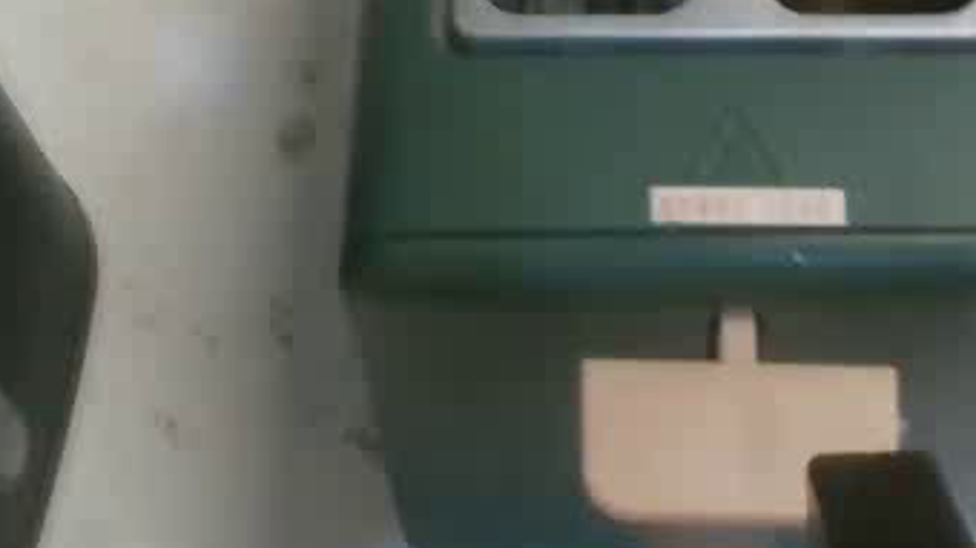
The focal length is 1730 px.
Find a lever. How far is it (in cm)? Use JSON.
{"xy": [739, 440], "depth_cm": 27.1}
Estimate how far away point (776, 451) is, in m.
0.27
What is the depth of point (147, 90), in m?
0.48
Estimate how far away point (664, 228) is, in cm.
27.0
